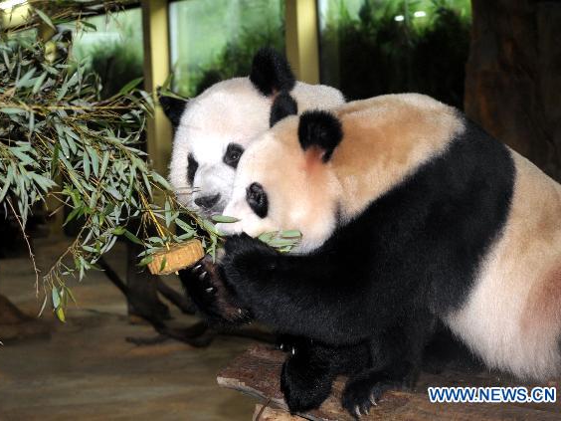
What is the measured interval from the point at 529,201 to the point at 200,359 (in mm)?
5432

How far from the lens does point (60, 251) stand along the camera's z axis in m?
11.9

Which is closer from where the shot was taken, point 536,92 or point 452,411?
point 452,411

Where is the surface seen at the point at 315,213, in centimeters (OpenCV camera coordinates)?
(10, 1, 229)

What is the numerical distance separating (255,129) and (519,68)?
139 inches

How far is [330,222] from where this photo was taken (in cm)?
228

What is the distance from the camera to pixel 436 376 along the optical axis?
268 cm

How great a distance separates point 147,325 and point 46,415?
2.72 metres

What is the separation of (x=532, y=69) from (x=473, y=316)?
380cm

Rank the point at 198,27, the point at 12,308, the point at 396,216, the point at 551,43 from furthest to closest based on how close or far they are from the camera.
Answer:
the point at 198,27 → the point at 12,308 → the point at 551,43 → the point at 396,216

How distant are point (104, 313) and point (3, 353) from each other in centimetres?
158

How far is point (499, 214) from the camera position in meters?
2.34

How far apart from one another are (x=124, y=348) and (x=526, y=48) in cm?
454

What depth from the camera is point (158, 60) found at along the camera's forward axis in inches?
430

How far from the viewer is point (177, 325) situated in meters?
8.38

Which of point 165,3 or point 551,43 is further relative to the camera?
point 165,3

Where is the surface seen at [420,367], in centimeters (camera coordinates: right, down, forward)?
(43, 48, 254)

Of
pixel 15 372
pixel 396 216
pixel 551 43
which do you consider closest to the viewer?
pixel 396 216

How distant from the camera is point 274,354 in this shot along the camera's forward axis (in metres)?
3.03

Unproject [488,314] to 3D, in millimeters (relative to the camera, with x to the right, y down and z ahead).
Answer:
(605, 300, 2410)

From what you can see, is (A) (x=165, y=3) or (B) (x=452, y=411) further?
(A) (x=165, y=3)

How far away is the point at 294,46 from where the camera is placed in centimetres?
908

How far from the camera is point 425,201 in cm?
222
